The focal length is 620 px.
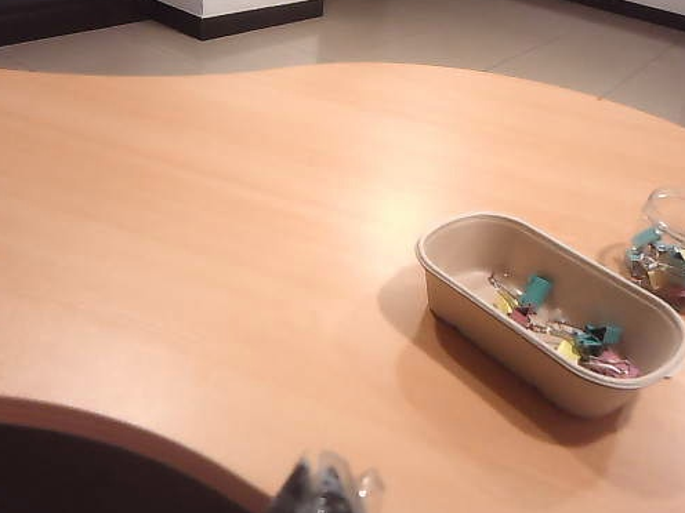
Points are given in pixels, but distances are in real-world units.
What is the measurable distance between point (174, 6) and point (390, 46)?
1.239 m

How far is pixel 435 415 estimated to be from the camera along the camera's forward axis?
38.9 centimetres

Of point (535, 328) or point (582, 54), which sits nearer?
point (535, 328)

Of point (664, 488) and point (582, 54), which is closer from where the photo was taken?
point (664, 488)

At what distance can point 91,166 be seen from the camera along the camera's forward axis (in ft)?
1.964

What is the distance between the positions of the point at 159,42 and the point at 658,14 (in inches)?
153.67

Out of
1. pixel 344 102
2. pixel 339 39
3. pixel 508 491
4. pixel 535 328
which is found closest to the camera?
pixel 508 491

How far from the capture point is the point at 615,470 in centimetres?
36.7

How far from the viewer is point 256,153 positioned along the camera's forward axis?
0.654 meters

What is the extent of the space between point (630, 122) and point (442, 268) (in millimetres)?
514

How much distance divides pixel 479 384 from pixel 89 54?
3136mm

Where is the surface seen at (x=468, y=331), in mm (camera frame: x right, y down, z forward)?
(89, 53, 438)

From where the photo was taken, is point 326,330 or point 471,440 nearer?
point 471,440

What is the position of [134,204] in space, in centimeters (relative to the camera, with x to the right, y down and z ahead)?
(-17.9, -4.5, 55.2)

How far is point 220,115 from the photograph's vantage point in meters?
0.722

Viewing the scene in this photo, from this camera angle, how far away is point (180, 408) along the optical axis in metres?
0.376

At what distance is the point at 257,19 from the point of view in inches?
142.33

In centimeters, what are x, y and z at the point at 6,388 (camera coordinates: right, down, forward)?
(-19.4, 7.6, 37.7)

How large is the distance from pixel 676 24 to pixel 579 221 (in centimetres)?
519.0

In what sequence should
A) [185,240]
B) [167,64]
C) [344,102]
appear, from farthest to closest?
[167,64] > [344,102] > [185,240]

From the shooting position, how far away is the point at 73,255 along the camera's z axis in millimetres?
486

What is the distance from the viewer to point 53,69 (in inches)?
113.27

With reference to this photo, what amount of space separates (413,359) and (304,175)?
0.263 meters
